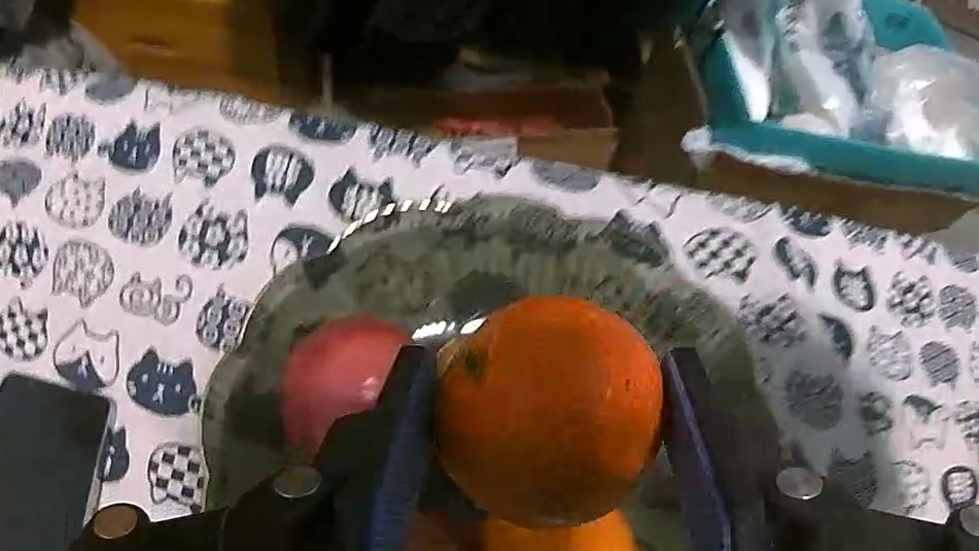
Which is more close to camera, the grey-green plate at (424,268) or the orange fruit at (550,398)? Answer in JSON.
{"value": "orange fruit"}
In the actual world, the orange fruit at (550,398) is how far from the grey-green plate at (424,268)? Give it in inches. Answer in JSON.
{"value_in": 9.4}
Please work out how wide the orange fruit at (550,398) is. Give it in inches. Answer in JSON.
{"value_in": 1.6}
